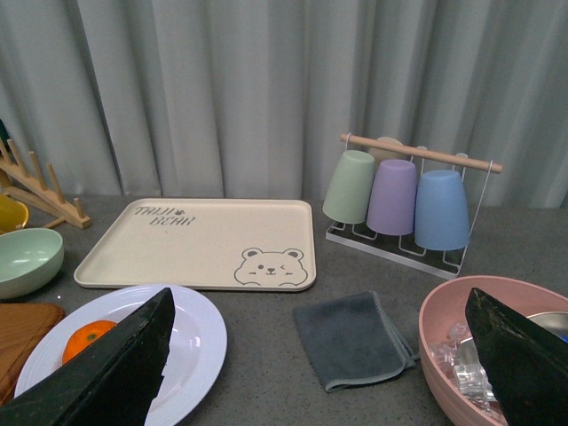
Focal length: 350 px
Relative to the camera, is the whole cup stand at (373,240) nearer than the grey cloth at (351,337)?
No.

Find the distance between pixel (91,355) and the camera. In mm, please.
72 mm.

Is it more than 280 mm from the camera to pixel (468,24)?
Yes.

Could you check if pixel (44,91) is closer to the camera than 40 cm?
No.

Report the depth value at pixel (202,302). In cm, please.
47.6 cm.

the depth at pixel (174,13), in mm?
607 mm.

